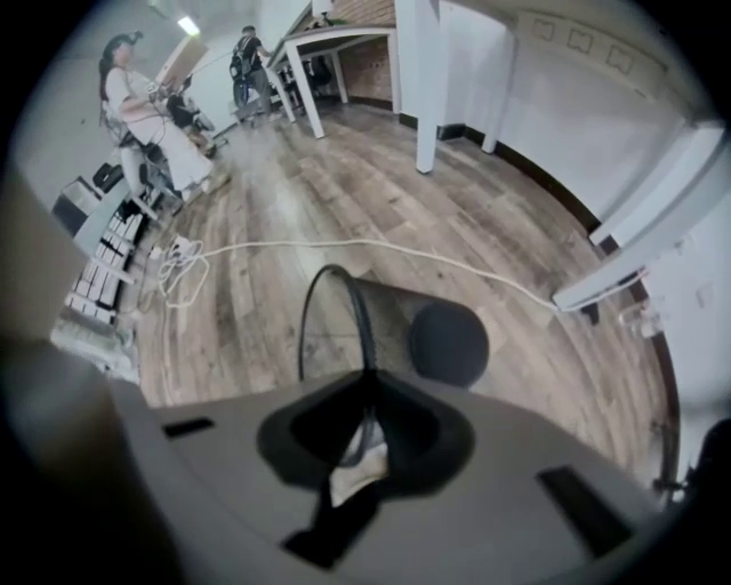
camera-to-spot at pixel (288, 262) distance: 56.6 centimeters.
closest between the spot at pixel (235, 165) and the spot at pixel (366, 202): The spot at pixel (366, 202).
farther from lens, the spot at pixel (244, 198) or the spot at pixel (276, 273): The spot at pixel (244, 198).
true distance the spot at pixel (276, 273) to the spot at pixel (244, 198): 70.3 centimeters.
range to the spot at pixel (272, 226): 66.1 centimeters.
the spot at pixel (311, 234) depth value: 60.3 centimeters.
